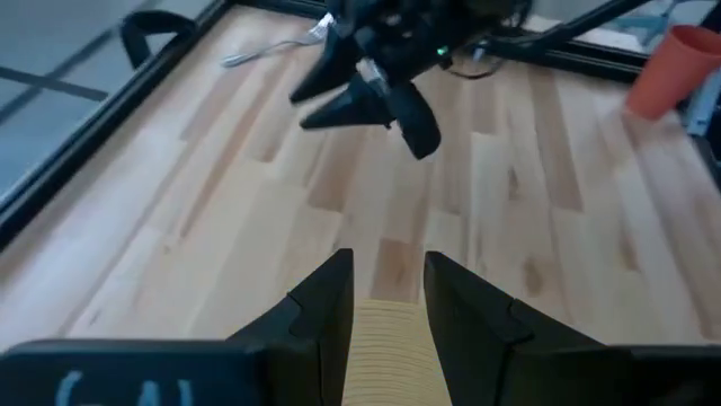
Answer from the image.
**Question:** Compared with the surface at column 64, row 364, is the surface at column 638, row 34 closer to the camera? Return a boolean.
**Answer:** False

**Question:** What's the distance to the surface at column 656, row 276 from the camera position? No need to be exact.
**Answer:** 38 cm

**Question:** The surface at column 64, row 364 is how far from the surface at column 384, row 194? No need to be exact.
**Answer:** 38 cm

**Question:** I need to know: is the surface at column 214, row 299 nearer the camera than the surface at column 199, row 151 is? Return a boolean.
**Answer:** True

**Question:** Does the surface at column 384, row 194 sit beyond the 80 cm mark from the camera? Return a boolean.
**Answer:** False

